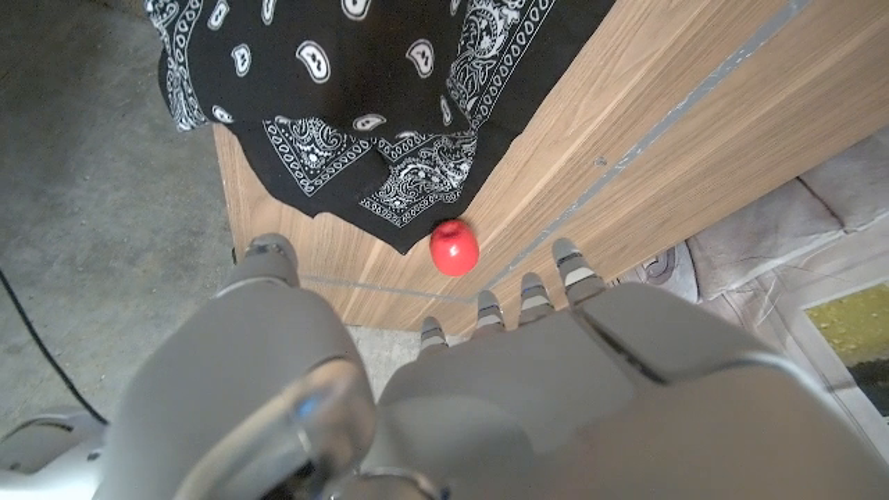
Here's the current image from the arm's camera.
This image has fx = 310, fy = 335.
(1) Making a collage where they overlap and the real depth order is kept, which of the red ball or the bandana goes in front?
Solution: The bandana
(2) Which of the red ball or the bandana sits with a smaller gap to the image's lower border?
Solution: The red ball
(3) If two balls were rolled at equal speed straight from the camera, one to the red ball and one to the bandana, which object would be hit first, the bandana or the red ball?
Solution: The bandana
